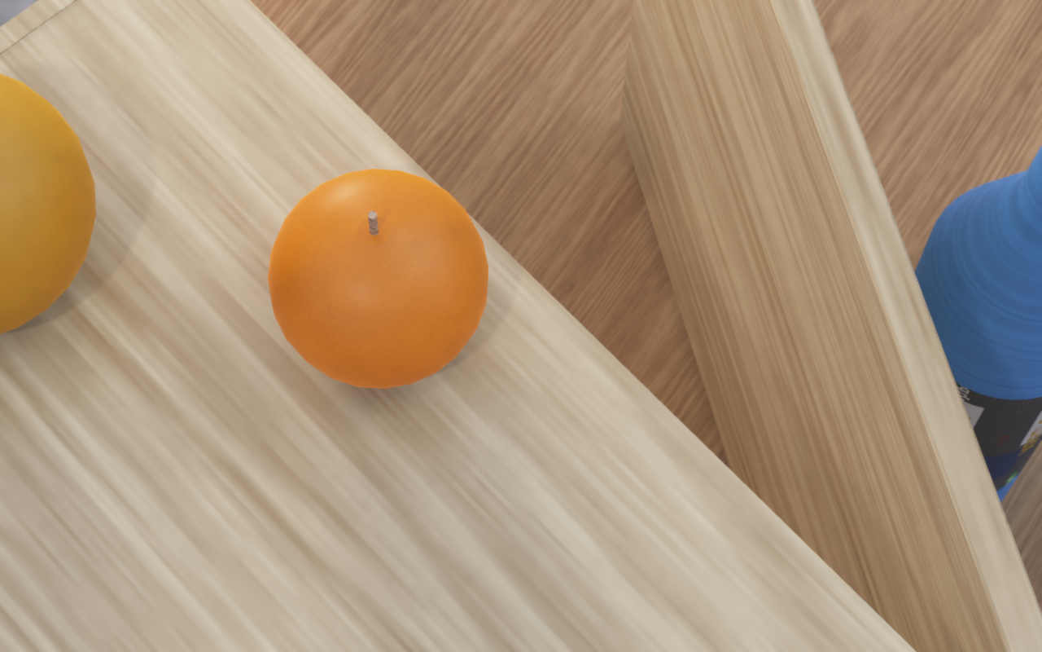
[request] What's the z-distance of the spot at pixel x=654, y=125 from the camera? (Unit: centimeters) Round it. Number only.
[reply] 94
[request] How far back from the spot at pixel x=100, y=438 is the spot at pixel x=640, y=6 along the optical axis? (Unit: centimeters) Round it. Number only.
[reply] 28
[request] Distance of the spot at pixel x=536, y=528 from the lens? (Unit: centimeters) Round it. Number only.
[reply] 63
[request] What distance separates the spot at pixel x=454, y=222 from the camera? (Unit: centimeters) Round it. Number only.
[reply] 61
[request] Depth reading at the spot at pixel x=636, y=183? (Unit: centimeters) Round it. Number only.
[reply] 101
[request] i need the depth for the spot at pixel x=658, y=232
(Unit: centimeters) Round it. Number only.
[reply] 99
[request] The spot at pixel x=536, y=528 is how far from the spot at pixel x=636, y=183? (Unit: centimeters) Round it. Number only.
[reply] 41
